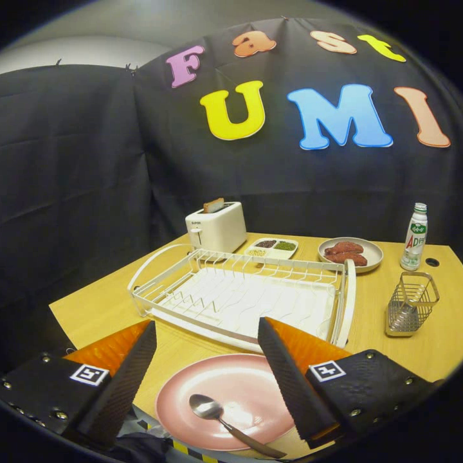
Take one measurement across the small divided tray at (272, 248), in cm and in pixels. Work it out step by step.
Real size ~ 16.3 cm
Edges: (249, 246), (297, 250)
Size in the image = sqrt((297 - 249)**2 + (250 - 246)**2) = 48 px
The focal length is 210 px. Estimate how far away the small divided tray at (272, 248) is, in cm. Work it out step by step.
Distance = focal length * real size / size in the image = 210 * 16.3 / 48 = 71.3 cm
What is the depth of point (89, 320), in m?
0.425
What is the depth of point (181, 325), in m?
0.369
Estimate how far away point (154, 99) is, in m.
0.905
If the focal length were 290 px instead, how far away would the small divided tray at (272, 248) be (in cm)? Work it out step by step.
Distance = focal length * real size / size in the image = 290 * 16.3 / 48 = 98.5 cm
